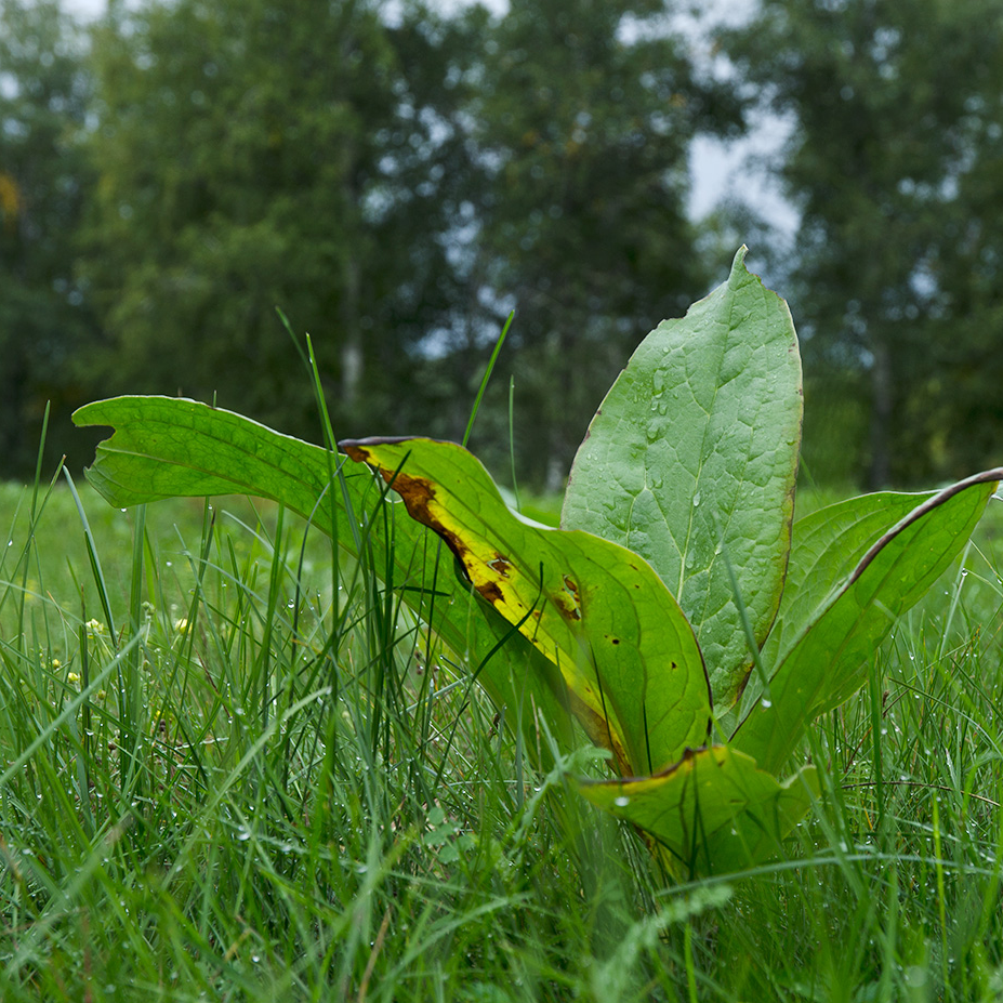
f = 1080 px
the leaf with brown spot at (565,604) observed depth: 40 centimeters.
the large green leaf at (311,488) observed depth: 42 centimeters.
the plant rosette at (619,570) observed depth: 39 centimeters.
